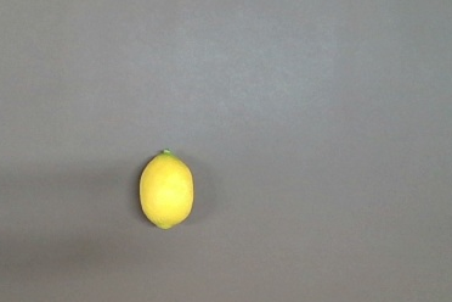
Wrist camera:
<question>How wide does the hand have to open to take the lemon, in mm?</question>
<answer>61</answer>
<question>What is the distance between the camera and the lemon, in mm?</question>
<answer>531</answer>
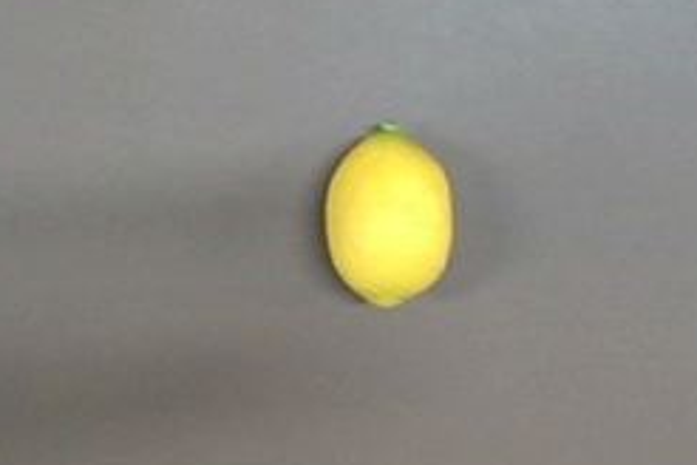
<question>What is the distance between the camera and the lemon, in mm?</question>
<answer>528</answer>
